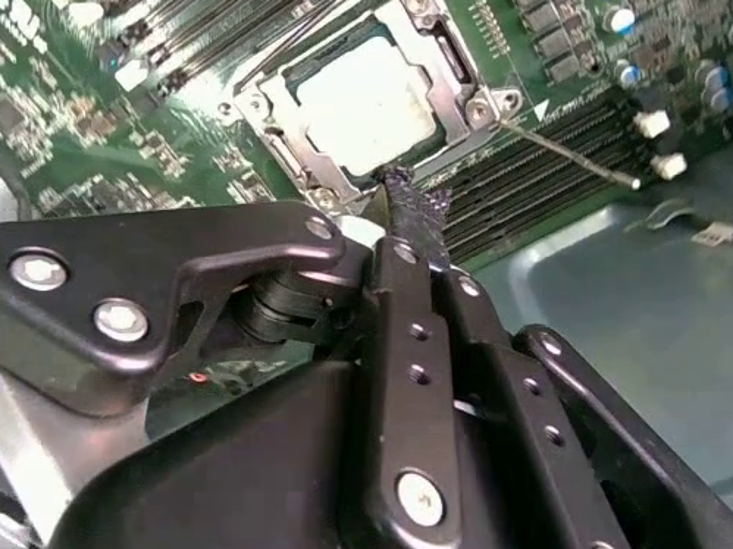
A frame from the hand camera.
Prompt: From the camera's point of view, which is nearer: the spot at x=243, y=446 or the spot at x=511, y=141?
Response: the spot at x=243, y=446

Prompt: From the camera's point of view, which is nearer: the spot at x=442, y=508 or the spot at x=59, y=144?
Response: the spot at x=442, y=508

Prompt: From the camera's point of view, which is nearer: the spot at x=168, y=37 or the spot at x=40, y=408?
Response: the spot at x=40, y=408

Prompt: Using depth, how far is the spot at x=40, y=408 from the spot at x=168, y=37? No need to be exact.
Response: approx. 0.17 m

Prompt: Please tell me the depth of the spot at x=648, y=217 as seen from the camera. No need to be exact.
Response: approx. 0.23 m

